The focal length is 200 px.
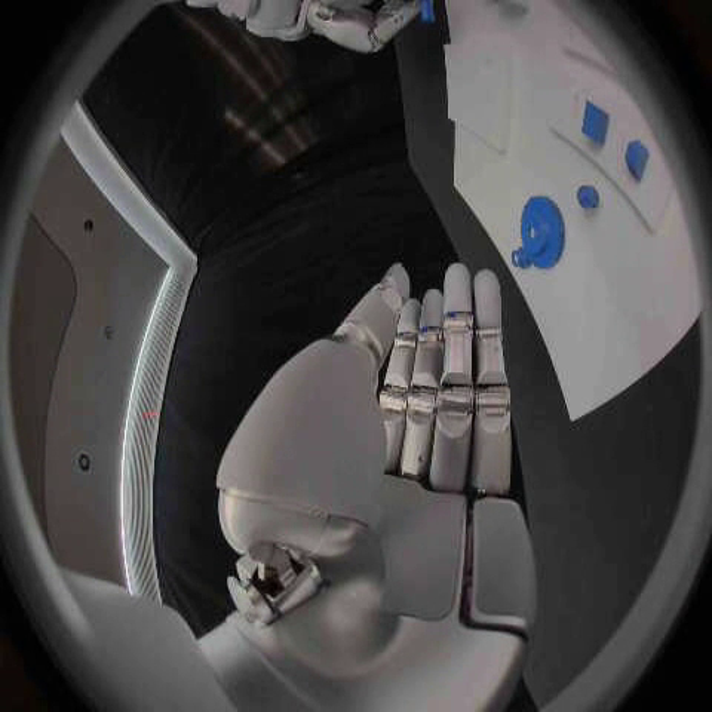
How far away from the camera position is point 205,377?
0.936 m

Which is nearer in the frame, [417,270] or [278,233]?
[417,270]

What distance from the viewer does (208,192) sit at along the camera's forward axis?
1011 mm

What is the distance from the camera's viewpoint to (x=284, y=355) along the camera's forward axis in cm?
84.7

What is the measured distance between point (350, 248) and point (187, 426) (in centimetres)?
119.9

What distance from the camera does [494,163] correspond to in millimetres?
181

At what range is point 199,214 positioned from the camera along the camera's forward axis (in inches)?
43.08

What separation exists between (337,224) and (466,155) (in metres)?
0.912

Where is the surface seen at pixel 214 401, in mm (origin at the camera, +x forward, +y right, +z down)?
(875, -742, 189)

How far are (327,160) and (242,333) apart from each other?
1060 millimetres

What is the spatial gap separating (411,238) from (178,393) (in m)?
1.527

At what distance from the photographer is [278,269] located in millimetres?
1039

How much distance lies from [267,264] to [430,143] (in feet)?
3.288

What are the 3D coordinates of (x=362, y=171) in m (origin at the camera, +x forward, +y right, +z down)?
(1.169, 0.030, -1.013)

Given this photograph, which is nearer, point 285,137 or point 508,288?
point 508,288

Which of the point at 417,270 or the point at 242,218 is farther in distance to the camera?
the point at 242,218

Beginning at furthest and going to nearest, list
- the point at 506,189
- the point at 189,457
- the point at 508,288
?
the point at 189,457
the point at 508,288
the point at 506,189

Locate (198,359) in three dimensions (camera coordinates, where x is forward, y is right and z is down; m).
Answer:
(0.992, -0.967, 0.020)

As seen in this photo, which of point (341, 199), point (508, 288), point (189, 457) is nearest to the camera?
point (508, 288)

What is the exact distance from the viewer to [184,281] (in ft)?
3.827

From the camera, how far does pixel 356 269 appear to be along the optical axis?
906 millimetres

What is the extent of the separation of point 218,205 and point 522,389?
5.902 feet

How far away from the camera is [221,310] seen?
105.9 cm
